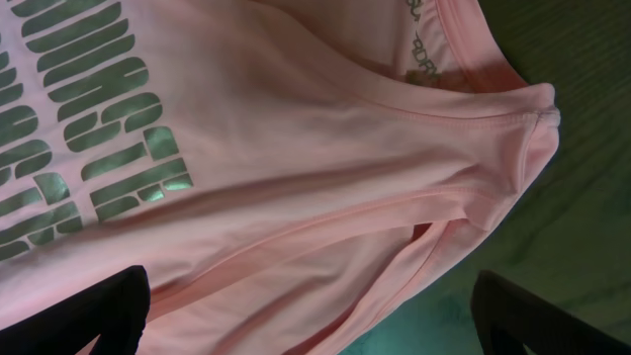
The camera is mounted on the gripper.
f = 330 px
Input: Need depth of the spot at pixel (619, 249) from the camera.
Output: Roughly 21.1 centimeters.
Input: Camera-to-spot at pixel (484, 10) range?
Output: 19.7 centimeters.
Input: Is it the spot at pixel (197, 312) or the spot at pixel (86, 328) that's closer to the camera?
Output: The spot at pixel (86, 328).
Input: I'm wondering how far the spot at pixel (484, 10) is from the spot at pixel (22, 30).
Output: roughly 27.7 centimeters
Input: Distance of the spot at pixel (22, 30) from camera < 30 centimeters?
Output: yes
Input: In this picture, how far from the camera is the spot at pixel (596, 240)?
Output: It's roughly 21.0 centimeters from the lens.
Input: Give an estimate of the distance between the spot at pixel (86, 328) and the spot at pixel (619, 249).
Output: approx 28.2 centimeters
